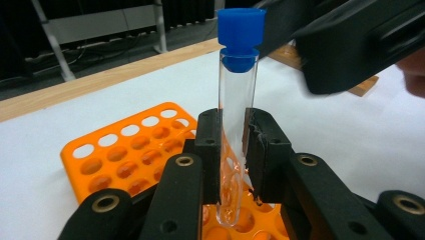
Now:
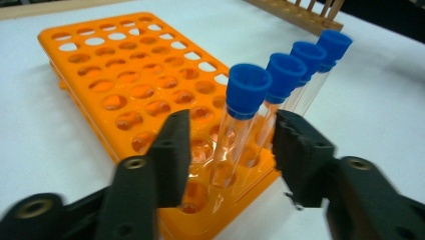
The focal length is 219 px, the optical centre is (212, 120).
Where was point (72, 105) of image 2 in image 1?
hidden
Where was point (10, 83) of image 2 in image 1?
[32, 196]
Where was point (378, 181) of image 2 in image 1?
on the gripper
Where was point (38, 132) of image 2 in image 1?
out of view
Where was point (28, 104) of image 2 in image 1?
[47, 226]
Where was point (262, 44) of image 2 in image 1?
[292, 112]
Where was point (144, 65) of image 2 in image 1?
hidden
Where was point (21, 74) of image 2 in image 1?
[44, 182]
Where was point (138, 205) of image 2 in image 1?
on the gripper
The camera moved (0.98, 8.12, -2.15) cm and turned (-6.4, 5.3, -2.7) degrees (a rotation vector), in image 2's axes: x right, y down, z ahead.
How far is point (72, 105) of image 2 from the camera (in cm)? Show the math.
Match in image 1: hidden, so can't triangulate
Estimated depth: about 21.4 cm
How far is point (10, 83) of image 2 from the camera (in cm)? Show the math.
Match in image 1: (32, 196)
Lens distortion: small
Without the rotation = (32, 196) rotated by (6.4, -5.3, 2.7) degrees = (-1, 165)
Parallax in y = 165 - 83 = 82 px
Pixels from centre = 165 - 120 = 45 px
Depth = (focal length * move down - pixels from centre * move ahead) / parallax = (219 * 8.12 - 45 * (-2.15)) / 82 = (1778.28 - (-96.75)) / 82 = 1875.03 / 82 = 22.9 cm
